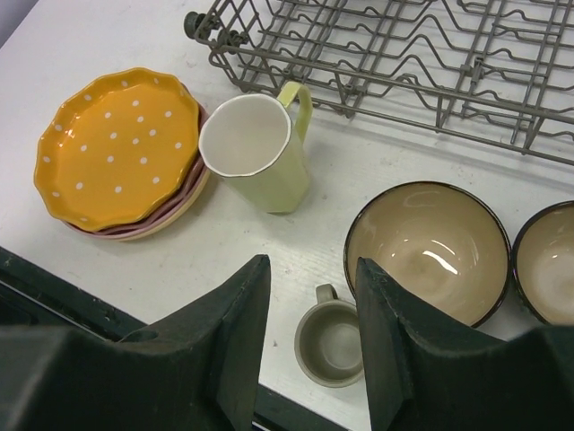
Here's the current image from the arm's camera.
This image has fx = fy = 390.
Work out how far the spot at x=187, y=120 is from the camera's viewpoint. Answer in centimeters. Return JSON.
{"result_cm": 44.0}
Work out how far the spot at x=572, y=400 is from the camera's viewpoint. Answer in centimeters. Return JSON.
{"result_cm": 2.8}
Work out how far the spot at x=212, y=344 is from the camera's viewpoint. Answer in centimeters. Return JSON.
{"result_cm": 7.1}
Work out how far the spot at x=274, y=48 is from the camera's viewpoint. Answer in centimeters. Return JSON.
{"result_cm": 51.4}
Work out how far the spot at x=108, y=76 is from the camera's viewpoint. Answer in centimeters. Return JSON.
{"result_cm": 47.2}
